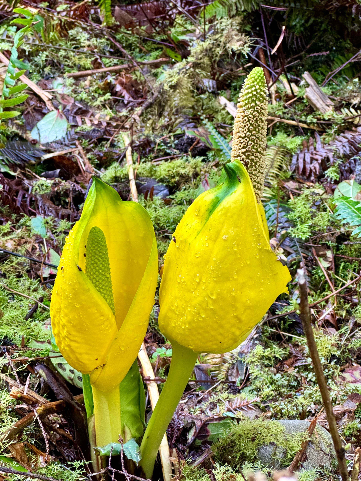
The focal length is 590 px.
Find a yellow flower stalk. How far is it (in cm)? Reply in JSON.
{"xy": [218, 263], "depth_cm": 38.4}
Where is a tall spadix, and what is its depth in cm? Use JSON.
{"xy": [251, 128], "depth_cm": 40.7}
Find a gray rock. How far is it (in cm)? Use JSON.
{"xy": [313, 449], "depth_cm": 50.1}
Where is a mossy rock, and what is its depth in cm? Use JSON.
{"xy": [273, 444], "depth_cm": 50.1}
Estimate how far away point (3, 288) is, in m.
0.664
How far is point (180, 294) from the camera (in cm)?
40.0
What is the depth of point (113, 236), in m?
0.459
